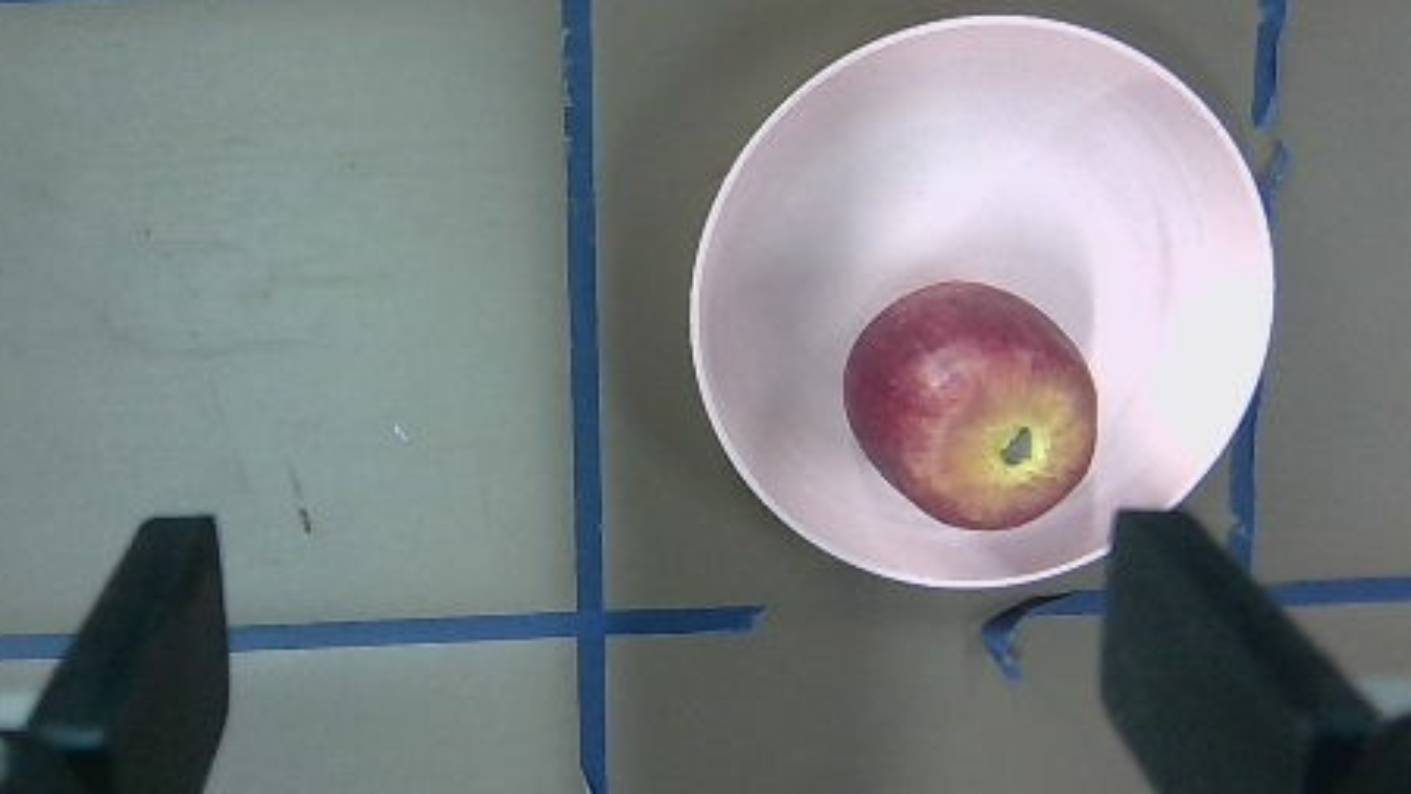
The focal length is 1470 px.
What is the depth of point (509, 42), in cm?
50.1
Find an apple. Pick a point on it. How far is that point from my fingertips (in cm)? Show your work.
Where the fingertips would meet: at (660, 548), depth ≈ 15.9 cm
Apple: at (970, 409), depth ≈ 45.0 cm
Forward = object depth - fingertip depth = 45.0 - 15.9 = 29.1 cm
Right of the fingertips ≈ 11.6 cm
Down from the fingertips ≈ 2.8 cm
Total distance = sqrt(forward^2 + right^2 + down^2) = sqrt(29.1^2 + 11.6^2 + 2.8^2) = 31.5 cm
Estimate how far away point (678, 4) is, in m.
0.50
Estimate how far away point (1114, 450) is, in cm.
51.8
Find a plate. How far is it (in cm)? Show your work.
Position in the image: (1001, 139)
Edge pixels: (691, 302), (1271, 302)
Size in the image = 1271 - 691 = 580 px
Actual size ≈ 19.7 cm
Depth = focal length * actual size / size in the image = 1470 * 19.7 / 580 = 49.9 cm
